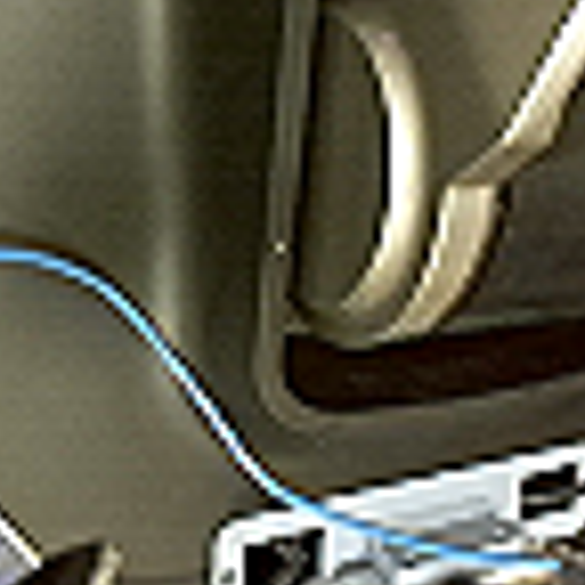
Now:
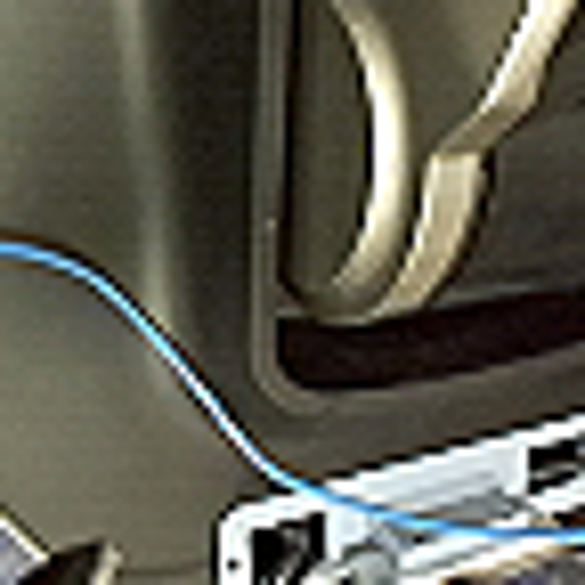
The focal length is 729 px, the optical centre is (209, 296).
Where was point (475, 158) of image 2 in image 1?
[491, 190]
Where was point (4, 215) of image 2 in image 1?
[19, 222]
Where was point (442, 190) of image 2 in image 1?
[458, 220]
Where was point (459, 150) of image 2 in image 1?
[475, 182]
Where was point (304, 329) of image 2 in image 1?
[311, 346]
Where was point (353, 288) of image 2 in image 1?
[361, 312]
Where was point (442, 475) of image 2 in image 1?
[438, 497]
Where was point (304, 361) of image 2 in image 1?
[309, 378]
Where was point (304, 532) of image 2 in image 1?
[296, 548]
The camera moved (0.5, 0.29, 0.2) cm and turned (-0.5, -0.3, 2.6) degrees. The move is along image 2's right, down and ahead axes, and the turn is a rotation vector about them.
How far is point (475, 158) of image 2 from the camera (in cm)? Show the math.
In image 1: (491, 190)
Lens distortion: small
Without the rotation = (491, 190) rotated by (0.5, 0.3, -2.6) degrees = (491, 170)
Parallax in x = 491 - 475 = 16 px
Pixels from centre = 491 - 209 = 282 px
Depth = (focal length × move right - pixels from centre × move ahead) / parallax = (729 × 0.5 - 282 × 0.2) / 16 = (364.5 - 56.4) / 16 = 308.1 / 16 = 19.3 cm
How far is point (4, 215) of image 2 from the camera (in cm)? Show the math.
In image 1: (19, 222)
Lens distortion: small
Without the rotation = (19, 222) rotated by (0.5, 0.3, -2.6) degrees = (20, 224)
Parallax in x = 20 - 4 = 16 px
Pixels from centre = 20 - 209 = -189 px
Depth = (focal length × move right - pixels from centre × move ahead) / parallax = (729 × 0.5 - (-189) × 0.2) / 16 = (364.5 - (-37.8)) / 16 = 402.3 / 16 = 25.1 cm
